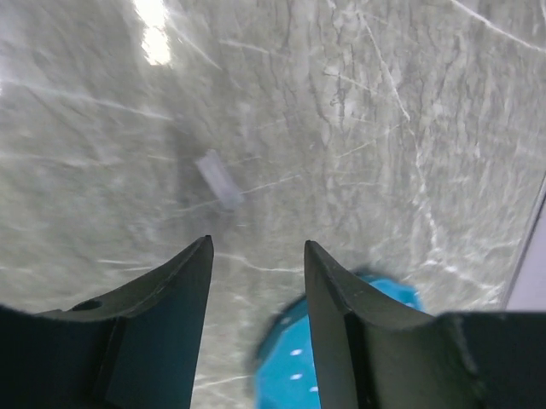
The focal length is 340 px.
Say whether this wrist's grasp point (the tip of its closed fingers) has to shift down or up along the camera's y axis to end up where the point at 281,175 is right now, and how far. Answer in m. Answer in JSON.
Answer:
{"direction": "up", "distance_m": 0.040}

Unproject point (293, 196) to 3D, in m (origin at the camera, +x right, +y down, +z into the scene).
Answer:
(0.016, -0.008, 0.251)

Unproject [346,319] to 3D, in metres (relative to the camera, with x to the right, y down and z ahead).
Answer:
(0.015, 0.022, 0.066)

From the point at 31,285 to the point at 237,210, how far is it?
0.136m

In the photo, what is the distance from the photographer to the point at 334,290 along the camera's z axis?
0.088m

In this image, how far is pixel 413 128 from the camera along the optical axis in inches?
10.55

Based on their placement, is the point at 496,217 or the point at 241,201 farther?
the point at 496,217

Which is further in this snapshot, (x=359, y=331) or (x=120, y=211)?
(x=120, y=211)

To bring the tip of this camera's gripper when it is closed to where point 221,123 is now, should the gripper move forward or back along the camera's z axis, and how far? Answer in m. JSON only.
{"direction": "forward", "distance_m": 0.056}

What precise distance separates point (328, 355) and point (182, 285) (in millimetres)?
45

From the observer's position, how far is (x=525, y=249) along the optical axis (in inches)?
17.30

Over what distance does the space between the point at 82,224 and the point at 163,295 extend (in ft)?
0.473

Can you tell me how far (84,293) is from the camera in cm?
21.9

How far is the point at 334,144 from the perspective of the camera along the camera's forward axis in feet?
0.803

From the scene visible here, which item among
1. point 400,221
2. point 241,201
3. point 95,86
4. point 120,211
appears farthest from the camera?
point 400,221

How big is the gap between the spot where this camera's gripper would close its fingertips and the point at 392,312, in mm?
84

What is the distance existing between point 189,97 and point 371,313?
0.163 m

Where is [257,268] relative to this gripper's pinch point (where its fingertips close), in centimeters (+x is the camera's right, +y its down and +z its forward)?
(-0.6, 3.2, 11.8)

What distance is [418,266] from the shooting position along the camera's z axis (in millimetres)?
353

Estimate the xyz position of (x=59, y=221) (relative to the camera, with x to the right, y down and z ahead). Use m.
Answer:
(-0.124, 0.008, 0.193)

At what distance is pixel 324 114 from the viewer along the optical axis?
231mm

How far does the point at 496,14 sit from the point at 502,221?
23.1 cm

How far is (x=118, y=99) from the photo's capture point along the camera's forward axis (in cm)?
17.8

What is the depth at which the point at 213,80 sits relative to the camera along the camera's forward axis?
0.633ft

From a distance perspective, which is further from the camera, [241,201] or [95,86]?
[241,201]

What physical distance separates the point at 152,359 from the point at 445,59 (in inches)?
10.99

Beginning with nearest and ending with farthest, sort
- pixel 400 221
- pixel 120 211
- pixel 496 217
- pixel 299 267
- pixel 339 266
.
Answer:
1. pixel 339 266
2. pixel 120 211
3. pixel 299 267
4. pixel 400 221
5. pixel 496 217
